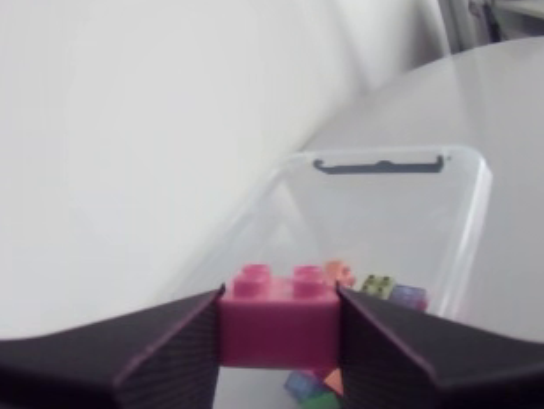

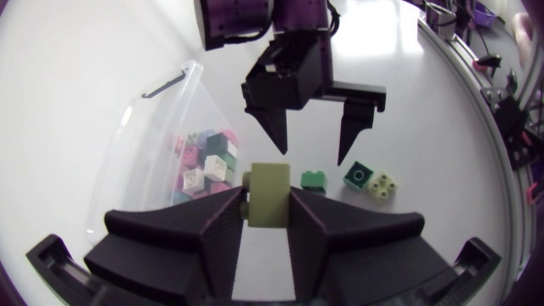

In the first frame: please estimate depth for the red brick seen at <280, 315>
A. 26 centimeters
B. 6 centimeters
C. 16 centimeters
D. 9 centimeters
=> D
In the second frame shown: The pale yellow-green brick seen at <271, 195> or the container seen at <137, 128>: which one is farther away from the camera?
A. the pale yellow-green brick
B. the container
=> B
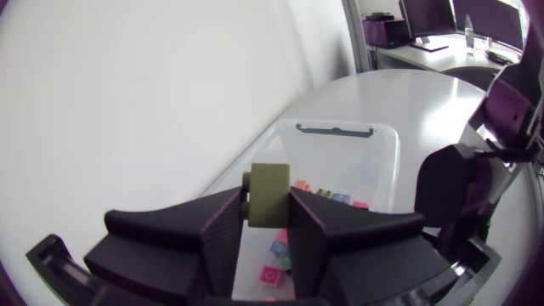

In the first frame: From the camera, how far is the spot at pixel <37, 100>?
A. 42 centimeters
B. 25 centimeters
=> A
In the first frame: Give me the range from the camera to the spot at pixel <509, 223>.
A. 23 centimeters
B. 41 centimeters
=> B
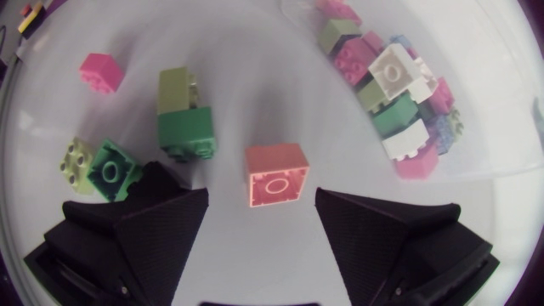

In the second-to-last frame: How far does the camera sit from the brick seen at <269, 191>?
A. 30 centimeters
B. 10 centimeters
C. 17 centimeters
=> B
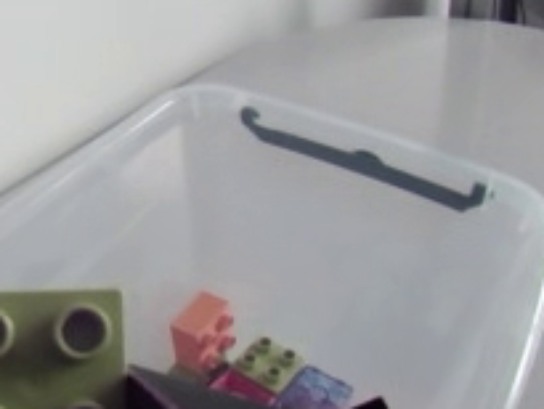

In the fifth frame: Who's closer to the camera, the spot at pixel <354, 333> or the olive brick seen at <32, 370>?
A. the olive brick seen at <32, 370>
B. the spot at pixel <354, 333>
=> A
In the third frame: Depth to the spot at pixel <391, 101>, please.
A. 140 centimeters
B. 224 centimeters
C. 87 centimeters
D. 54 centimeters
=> D
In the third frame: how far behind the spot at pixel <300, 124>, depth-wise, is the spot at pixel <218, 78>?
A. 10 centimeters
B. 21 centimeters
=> B
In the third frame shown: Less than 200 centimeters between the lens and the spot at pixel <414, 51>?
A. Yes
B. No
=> A
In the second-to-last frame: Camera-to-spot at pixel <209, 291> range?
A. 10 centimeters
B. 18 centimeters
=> A
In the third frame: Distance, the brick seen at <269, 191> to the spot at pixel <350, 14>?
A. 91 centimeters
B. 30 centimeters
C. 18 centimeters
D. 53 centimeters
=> A
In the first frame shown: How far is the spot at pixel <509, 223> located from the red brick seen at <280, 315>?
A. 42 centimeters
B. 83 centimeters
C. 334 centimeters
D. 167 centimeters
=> A
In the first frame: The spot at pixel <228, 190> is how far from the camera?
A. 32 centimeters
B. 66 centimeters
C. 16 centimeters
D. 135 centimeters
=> B
